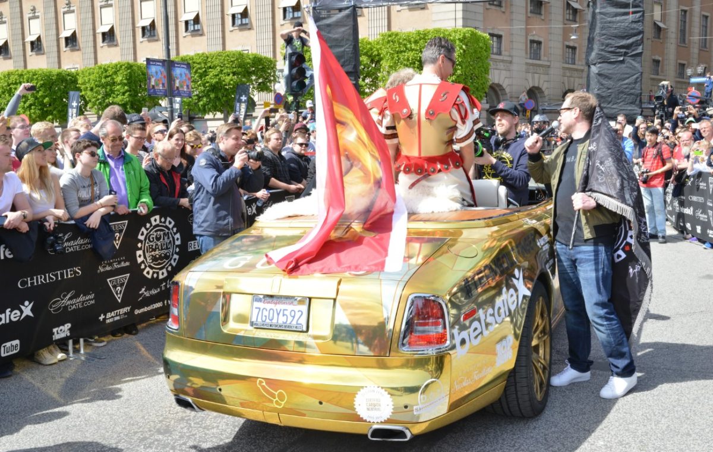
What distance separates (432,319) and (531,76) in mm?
44235

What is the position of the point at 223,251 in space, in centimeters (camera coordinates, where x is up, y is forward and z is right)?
(-15, 400, -77)

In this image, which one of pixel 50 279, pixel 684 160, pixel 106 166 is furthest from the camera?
pixel 684 160

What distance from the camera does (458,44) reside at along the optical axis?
35.1 metres

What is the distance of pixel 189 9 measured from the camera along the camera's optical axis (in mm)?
49312

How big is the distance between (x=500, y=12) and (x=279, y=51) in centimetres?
1442

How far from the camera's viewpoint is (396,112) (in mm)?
4703

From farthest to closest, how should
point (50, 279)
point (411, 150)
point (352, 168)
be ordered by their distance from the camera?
point (50, 279) → point (411, 150) → point (352, 168)

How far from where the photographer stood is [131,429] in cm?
422

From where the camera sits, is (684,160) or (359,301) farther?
(684,160)

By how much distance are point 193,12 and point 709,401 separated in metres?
49.3

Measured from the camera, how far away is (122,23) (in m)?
51.8

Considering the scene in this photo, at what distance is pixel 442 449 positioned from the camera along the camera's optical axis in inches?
147

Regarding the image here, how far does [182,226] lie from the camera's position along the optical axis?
284 inches

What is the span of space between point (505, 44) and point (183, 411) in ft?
137

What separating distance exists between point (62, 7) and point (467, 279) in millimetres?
59512

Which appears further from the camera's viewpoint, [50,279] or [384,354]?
[50,279]

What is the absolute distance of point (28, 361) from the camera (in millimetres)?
5770

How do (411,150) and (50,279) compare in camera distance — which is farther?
(50,279)

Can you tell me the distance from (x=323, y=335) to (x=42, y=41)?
60.8m

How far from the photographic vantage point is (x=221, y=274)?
361 cm

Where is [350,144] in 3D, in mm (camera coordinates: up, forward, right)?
(465, 3951, -36)

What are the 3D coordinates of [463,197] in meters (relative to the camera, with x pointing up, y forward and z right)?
(0.19, 4.71, 0.73)
